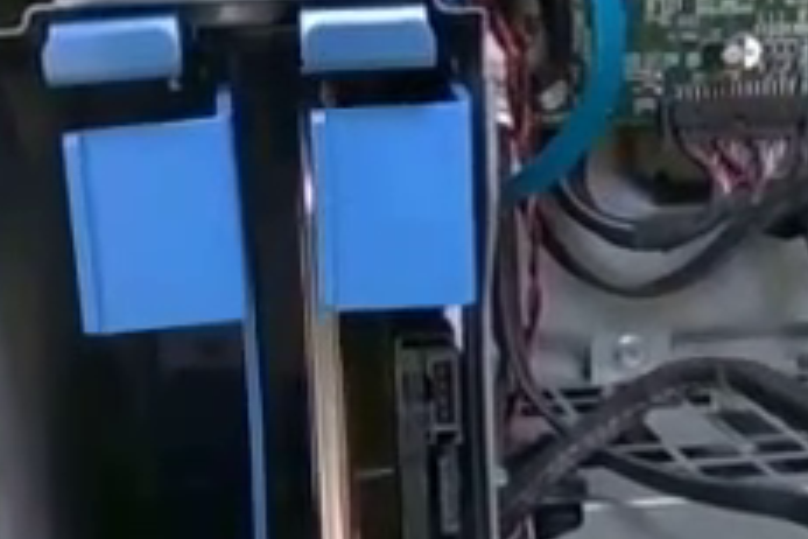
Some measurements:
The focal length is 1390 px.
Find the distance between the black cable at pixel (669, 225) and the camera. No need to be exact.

316 millimeters.

